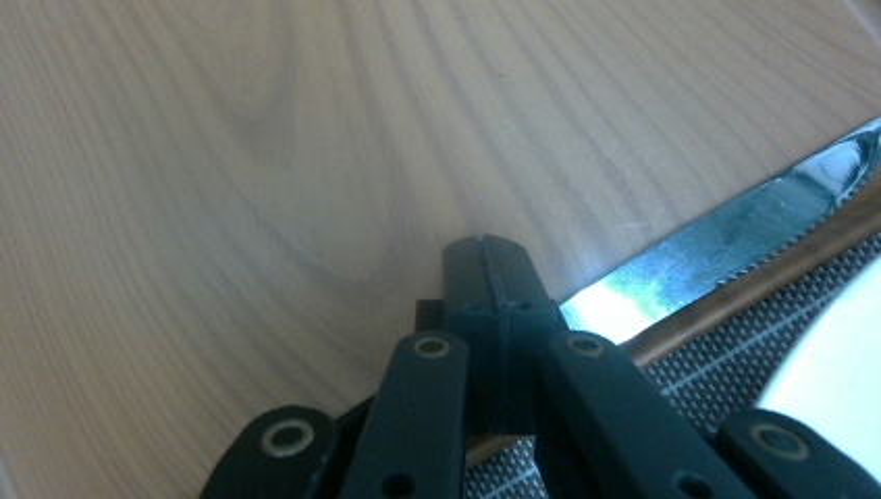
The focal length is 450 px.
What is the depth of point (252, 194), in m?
0.122
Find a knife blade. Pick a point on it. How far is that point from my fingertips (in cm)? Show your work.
Where the fingertips would meet: pixel (475, 275), depth: about 11.2 cm
Knife blade: pixel (728, 223), depth: about 10.6 cm
Forward = object depth - fingertip depth = 10.6 - 11.2 = -0.6 cm
Right of the fingertips: about 5.9 cm
Down from the fingertips: about -1.3 cm
Total distance = sqrt(forward^2 + right^2 + down^2) = sqrt((-0.6)^2 + 5.9^2 + (-1.3)^2) = 6.1 cm
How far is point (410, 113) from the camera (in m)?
0.118
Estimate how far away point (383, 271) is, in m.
0.115
